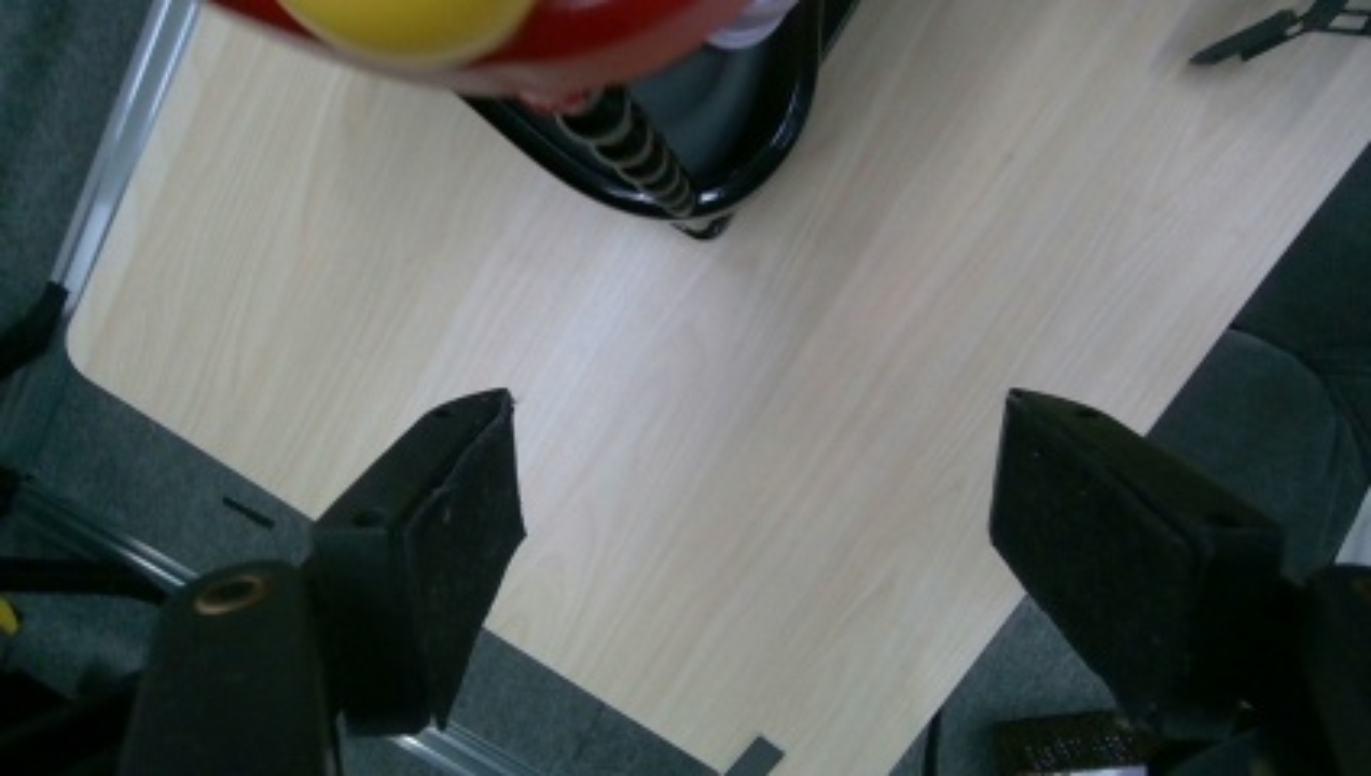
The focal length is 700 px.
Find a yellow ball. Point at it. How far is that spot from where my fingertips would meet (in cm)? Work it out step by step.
Where the fingertips would meet: pixel (746, 434), depth: about 11.4 cm
Yellow ball: pixel (360, 30), depth: about 6.5 cm
Forward = object depth - fingertip depth = 6.5 - 11.4 = -4.9 cm
Right of the fingertips: about -4.0 cm
Down from the fingertips: about -4.1 cm
Distance = sqrt(forward^2 + right^2 + down^2) = sqrt((-4.9)^2 + (-4.0)^2 + (-4.1)^2) = 7.5 cm
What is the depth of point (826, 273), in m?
0.40
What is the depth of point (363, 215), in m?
0.41
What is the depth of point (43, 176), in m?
1.12
